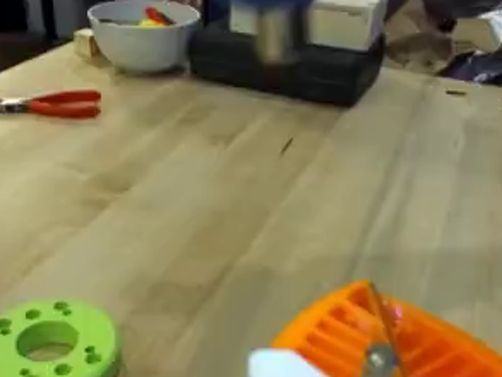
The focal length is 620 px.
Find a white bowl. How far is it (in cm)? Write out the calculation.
Location: (139, 28)
Opposite edges: (95, 36), (189, 36)
Span in the image = 189 - 95 = 94 px
Actual span ~ 12.3 cm
Depth = focal length * actual span / span in the image = 620 * 12.3 / 94 = 81.1 cm
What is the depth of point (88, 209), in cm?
55.5
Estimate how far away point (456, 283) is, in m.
0.488
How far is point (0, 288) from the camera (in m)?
0.459
